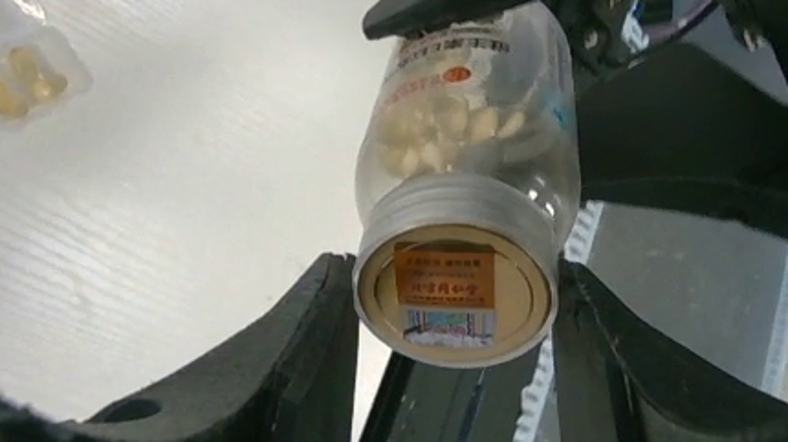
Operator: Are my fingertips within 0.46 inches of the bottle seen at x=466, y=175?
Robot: no
